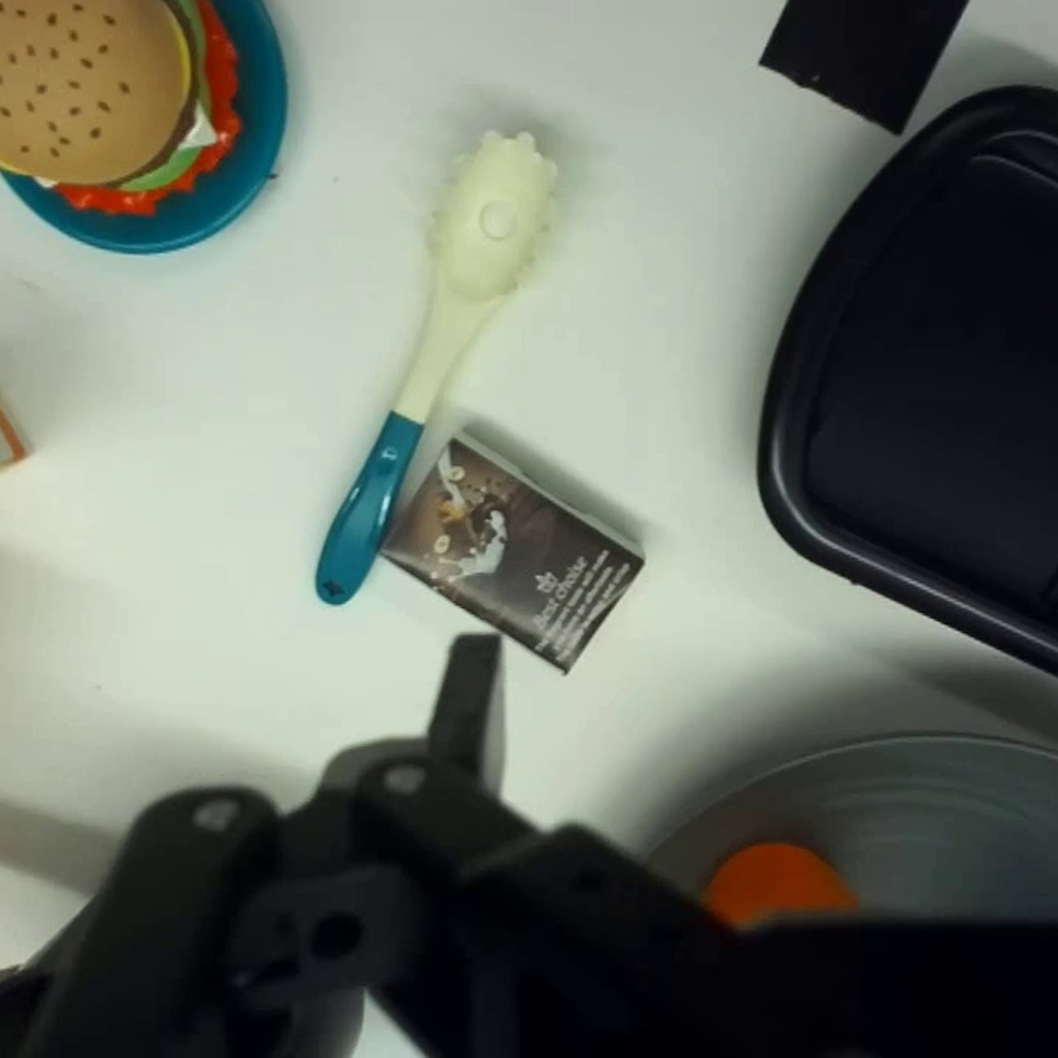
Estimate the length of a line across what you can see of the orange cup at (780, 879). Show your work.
Real size ≈ 4.7 cm
Endpoints: (701, 892), (837, 871)
Apparent size = √((837 − 701)² + (892 − 871)²) = 138 px
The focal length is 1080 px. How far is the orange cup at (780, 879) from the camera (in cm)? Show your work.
Distance from the camera = focal length × real size ÷ apparent size = 1080 × 4.7 ÷ 138 = 36.8 cm
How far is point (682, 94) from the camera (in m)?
0.33
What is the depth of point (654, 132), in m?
0.33
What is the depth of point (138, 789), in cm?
39.8
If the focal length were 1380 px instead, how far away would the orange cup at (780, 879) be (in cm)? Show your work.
Distance from the camera = focal length × real size ÷ apparent size = 1380 × 4.7 ÷ 138 = 47.0 cm
